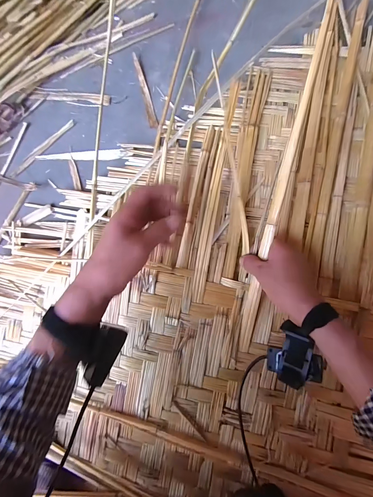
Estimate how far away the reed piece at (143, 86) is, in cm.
47.0
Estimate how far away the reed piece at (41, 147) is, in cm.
48.2
